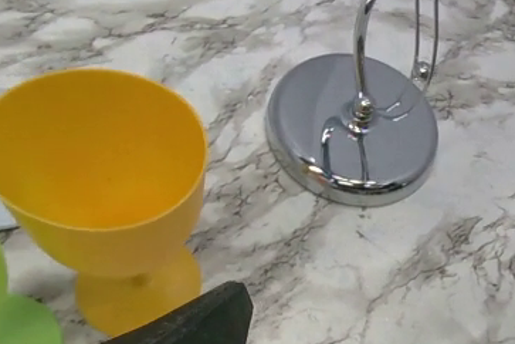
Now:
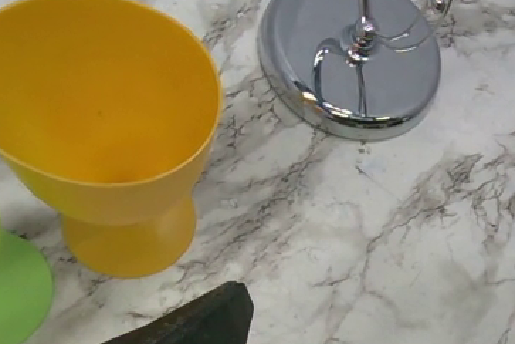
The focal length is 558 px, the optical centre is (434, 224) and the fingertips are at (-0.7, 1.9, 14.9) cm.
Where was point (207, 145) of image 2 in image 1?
[195, 192]
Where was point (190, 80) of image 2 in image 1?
[181, 139]
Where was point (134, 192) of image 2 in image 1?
[123, 237]
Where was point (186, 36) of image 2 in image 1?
[179, 102]
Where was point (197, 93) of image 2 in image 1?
[187, 150]
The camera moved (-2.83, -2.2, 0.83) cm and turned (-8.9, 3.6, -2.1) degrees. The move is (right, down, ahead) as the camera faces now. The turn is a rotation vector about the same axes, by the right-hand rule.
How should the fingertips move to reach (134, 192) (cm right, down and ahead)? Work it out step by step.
In image 1: (123, 237)
Lens distortion: small
Without the rotation = (123, 237) rotated by (8.9, -3.6, 2.1) degrees = (73, 136)
Disparity in x = 73 - 134 = -61 px
Pixels from centre = 73 - 434 = -361 px
Depth = (focal length × move right - pixels from centre × move ahead) / disparity = (558 × (-2.83) - (-361) × 0.83) / (-61) = (-1579.14 - (-299.63)) / (-61) = -1279.51 / (-61) = 21.0 cm
Right of the camera = (x - centre x) × depth / focal length = (134 - 434) × 21.0 / 558 = -11.3 cm
Down from the camera = (y - centre y) × depth / focal length = (192 - 224) × 21.0 / 558 = -1.2 cm
From the fingertips = (right, down, depth) - fingertips = (-11.3, -1.2, 21.0) - (-0.7, 1.9, 14.9) = (-10.6, -3.1, 6.1) cm
Between the fingers? no
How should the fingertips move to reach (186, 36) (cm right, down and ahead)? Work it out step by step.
In image 1: (179, 102)
Lens distortion: small
Without the rotation = (179, 102) rotated by (8.9, -3.6, 2.1) degrees = (128, -9)
Disparity in x = 128 - 186 = -58 px
Pixels from centre = 128 - 434 = -306 px
Depth = (focal length × move right - pixels from centre × move ahead) / disparity = (558 × (-2.83) - (-306) × 0.83) / (-58) = (-1579.14 - (-253.98)) / (-58) = -1325.16 / (-58) = 22.8 cm
Right of the camera = (x - centre x) × depth / focal length = (186 - 434) × 22.8 / 558 = -10.1 cm
Down from the camera = (y - centre y) × depth / focal length = (36 - 224) × 22.8 / 558 = -7.7 cm
From the fingertips = (right, down, depth) - fingertips = (-10.1, -7.7, 22.8) - (-0.7, 1.9, 14.9) = (-9.4, -9.6, 7.9) cm
Between the fingers? no
